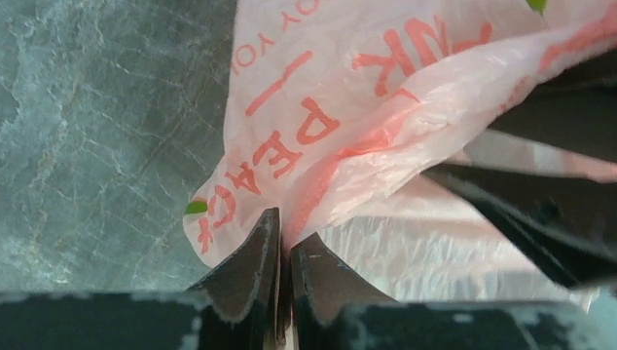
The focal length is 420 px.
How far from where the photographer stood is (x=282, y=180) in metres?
0.145

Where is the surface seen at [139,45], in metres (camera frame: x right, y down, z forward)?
(-0.089, -0.068, 0.215)

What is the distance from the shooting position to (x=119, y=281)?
22.3 cm

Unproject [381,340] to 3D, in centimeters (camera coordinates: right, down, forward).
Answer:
(0.5, 1.2, 3.2)

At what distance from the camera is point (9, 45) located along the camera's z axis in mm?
191

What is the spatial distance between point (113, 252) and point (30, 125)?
0.076 metres

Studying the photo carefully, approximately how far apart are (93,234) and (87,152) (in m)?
0.043

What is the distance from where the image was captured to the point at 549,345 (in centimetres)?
3.2

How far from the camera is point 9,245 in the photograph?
200 millimetres

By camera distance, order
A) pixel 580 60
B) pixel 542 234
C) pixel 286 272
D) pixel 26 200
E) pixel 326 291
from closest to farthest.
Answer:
1. pixel 326 291
2. pixel 286 272
3. pixel 580 60
4. pixel 542 234
5. pixel 26 200

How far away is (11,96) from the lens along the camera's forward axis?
0.194 m

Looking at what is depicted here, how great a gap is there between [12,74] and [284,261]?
0.173m

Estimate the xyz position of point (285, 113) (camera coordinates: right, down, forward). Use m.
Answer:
(-0.008, -0.022, 0.149)

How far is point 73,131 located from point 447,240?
0.646 ft

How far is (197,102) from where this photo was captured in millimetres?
231

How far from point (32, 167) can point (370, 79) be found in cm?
16.9

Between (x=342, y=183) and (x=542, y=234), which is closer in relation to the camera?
(x=342, y=183)

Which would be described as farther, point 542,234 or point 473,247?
point 473,247

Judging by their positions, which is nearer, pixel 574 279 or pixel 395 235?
pixel 574 279

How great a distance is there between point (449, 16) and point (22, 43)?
0.192 metres

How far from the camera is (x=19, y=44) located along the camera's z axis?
193 millimetres

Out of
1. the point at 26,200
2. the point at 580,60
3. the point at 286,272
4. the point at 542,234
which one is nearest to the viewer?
the point at 286,272

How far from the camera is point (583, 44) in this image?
0.133m
